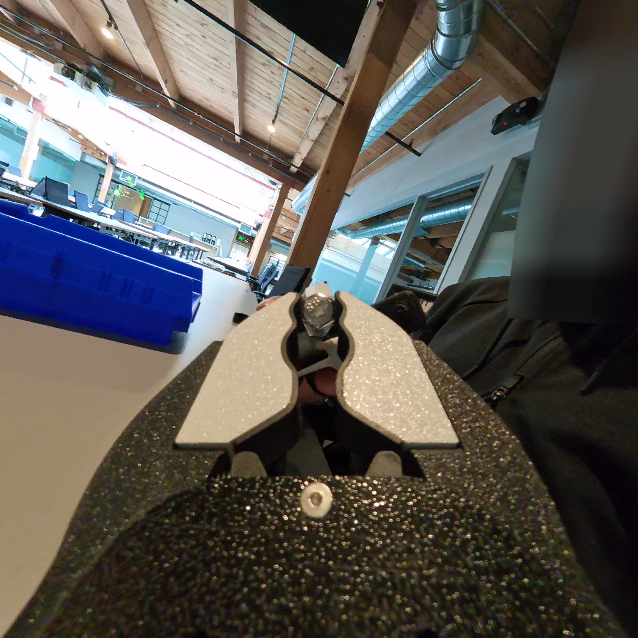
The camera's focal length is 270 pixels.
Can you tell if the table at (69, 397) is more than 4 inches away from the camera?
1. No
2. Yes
2
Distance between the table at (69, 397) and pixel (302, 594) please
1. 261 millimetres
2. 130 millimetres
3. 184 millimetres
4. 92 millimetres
1
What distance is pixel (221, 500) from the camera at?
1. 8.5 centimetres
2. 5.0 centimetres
2
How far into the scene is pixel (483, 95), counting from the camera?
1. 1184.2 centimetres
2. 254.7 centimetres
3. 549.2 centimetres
2
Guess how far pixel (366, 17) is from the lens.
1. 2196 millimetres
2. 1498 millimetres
1
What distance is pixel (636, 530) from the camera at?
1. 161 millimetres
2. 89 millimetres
1
